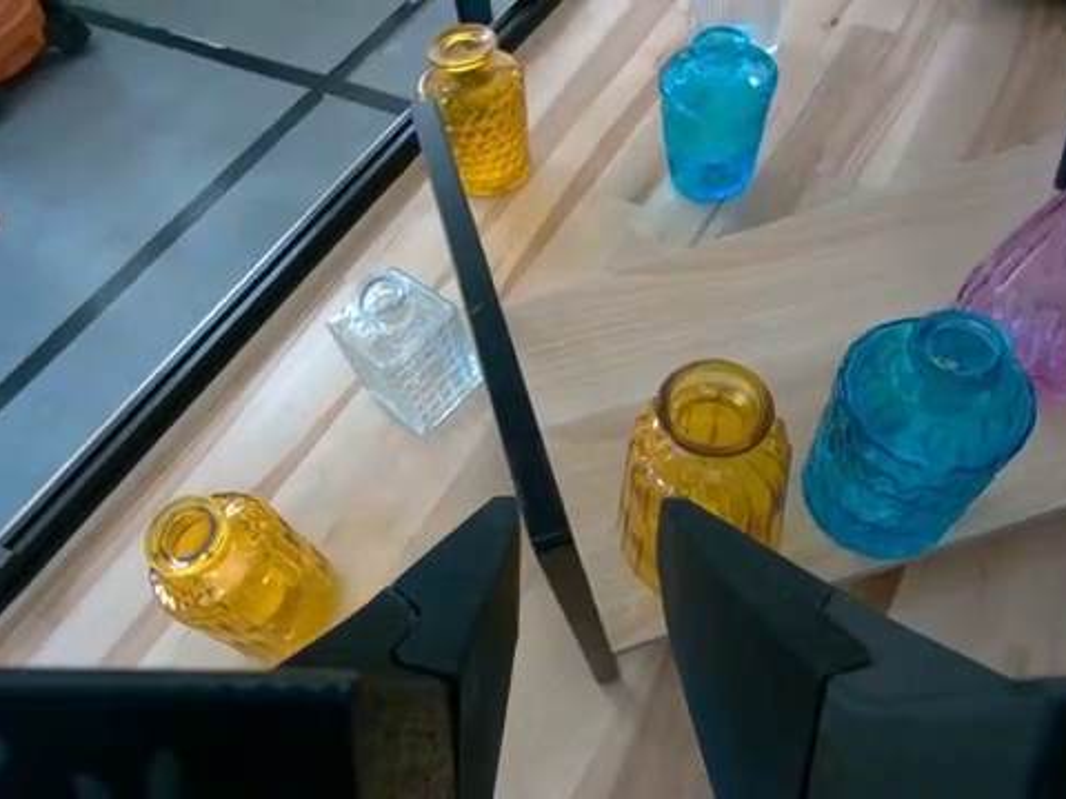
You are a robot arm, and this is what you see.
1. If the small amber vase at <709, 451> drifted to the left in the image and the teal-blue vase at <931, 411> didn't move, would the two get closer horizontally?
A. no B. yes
A. no
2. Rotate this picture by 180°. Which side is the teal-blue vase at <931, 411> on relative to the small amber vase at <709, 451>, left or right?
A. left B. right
A. left
